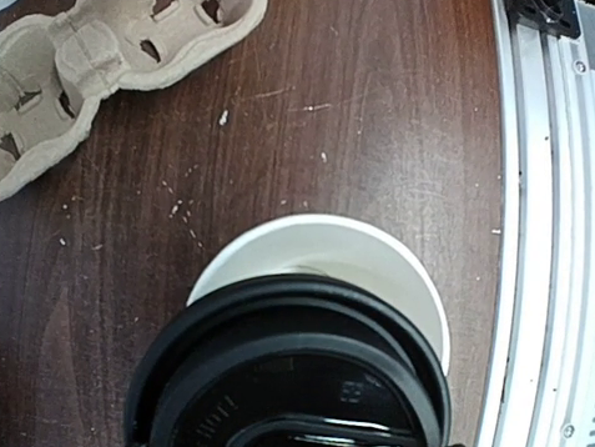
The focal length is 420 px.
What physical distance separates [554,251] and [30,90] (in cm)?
36.9

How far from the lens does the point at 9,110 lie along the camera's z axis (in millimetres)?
233

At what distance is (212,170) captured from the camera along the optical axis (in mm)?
242

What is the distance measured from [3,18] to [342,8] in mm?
259

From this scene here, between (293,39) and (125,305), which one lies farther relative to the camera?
(293,39)

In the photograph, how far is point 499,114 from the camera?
0.853 ft

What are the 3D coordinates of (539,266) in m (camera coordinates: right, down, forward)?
(0.162, 0.026, 0.248)

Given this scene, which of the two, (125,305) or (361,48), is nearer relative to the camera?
(125,305)

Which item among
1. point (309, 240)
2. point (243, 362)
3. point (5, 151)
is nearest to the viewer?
point (243, 362)

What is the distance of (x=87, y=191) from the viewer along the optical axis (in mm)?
235

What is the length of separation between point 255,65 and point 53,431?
26.8cm

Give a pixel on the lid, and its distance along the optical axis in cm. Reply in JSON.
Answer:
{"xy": [293, 428], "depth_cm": 8.3}

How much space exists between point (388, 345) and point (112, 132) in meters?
0.22

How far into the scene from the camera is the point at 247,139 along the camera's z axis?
246 mm

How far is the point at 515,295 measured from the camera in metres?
0.24

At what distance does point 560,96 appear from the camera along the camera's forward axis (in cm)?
26.5

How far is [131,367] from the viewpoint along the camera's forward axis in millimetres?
224

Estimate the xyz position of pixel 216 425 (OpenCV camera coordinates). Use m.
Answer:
(-0.018, 0.043, 0.082)
